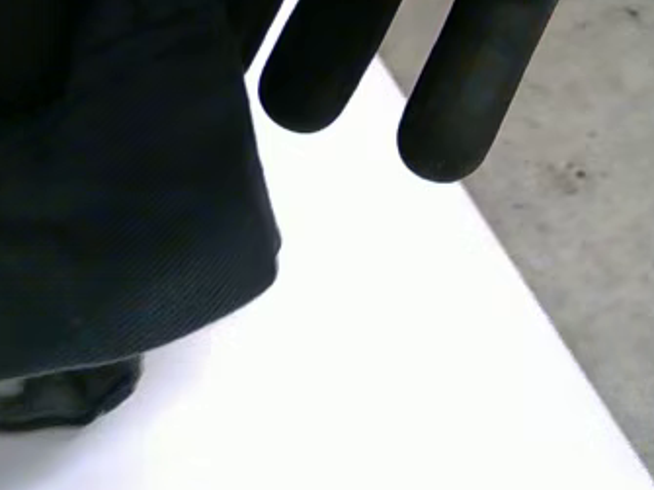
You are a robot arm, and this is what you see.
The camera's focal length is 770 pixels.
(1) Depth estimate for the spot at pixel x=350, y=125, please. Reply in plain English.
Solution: It's about 54.3 cm away.
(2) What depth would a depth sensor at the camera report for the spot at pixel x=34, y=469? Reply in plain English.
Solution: I'd estimate 30.5 cm.
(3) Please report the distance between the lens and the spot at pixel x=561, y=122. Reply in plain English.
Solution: Roughly 59.1 cm.
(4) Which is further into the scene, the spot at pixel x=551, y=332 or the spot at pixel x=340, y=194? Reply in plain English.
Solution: I think the spot at pixel x=551, y=332.
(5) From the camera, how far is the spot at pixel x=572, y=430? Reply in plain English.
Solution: Looks like 57.1 cm.
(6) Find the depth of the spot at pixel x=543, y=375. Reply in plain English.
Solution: Close to 57.5 cm.
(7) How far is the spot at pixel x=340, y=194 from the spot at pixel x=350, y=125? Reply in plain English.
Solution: About 6.7 cm, straight-line.
